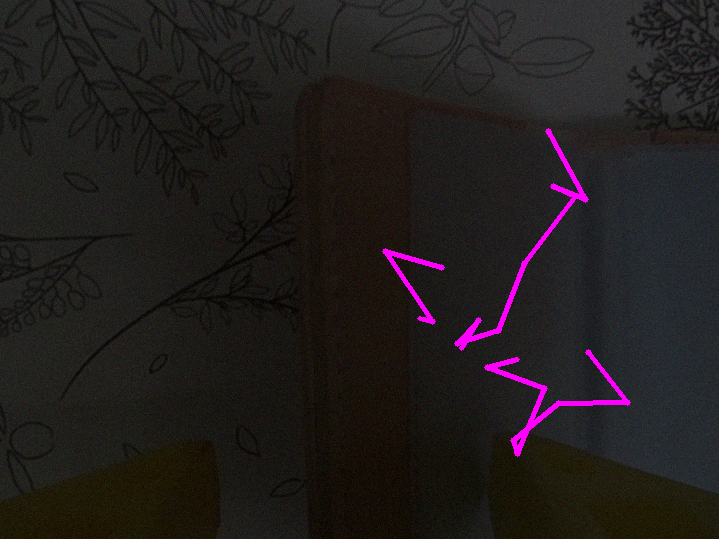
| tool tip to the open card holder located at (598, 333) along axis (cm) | 4 |
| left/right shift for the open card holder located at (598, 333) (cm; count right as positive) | +5 |
